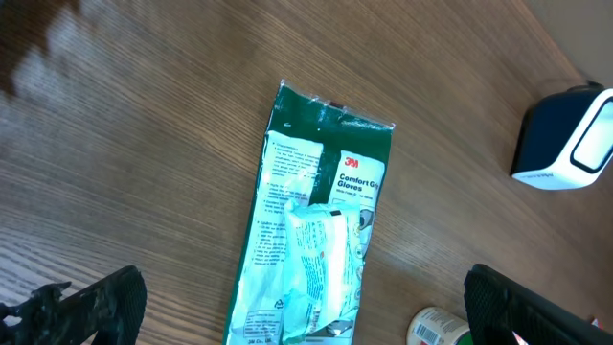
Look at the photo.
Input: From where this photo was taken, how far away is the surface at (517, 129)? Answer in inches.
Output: Roughly 16.5 inches.
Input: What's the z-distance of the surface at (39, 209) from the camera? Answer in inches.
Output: Roughly 8.5 inches.
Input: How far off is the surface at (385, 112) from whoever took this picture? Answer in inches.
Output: Roughly 13.1 inches.
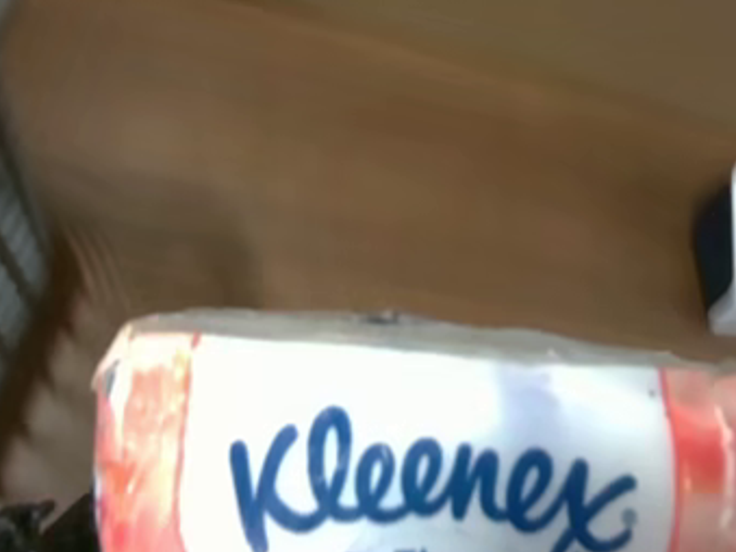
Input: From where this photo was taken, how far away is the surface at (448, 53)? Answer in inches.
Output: Roughly 25.5 inches.
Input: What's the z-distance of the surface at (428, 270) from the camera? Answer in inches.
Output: Roughly 22.0 inches.
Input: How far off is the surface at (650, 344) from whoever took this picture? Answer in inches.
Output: Roughly 22.0 inches.
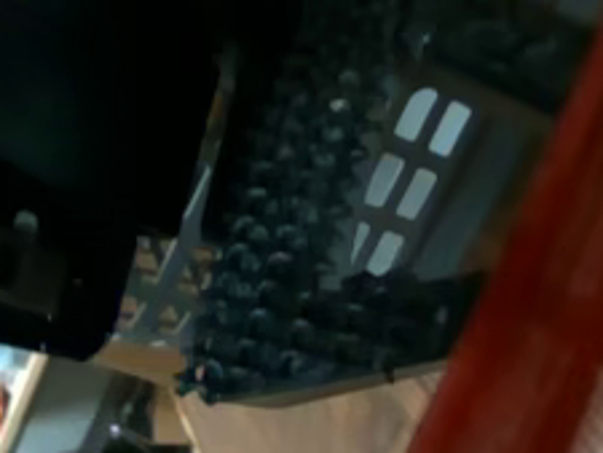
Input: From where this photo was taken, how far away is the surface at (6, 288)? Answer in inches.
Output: Roughly 4.4 inches.
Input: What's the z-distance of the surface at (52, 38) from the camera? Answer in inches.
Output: Roughly 4.2 inches.
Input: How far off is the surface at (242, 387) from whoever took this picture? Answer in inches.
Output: Roughly 4.5 inches.
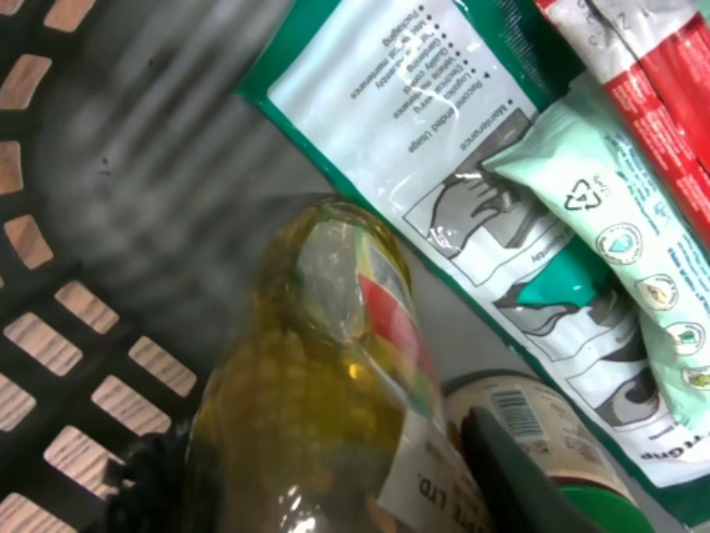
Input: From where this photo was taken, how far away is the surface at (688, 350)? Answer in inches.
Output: Roughly 5.6 inches.
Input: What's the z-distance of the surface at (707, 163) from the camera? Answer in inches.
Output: Roughly 4.9 inches.
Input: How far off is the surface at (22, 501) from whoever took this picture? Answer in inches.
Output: Roughly 4.5 inches.
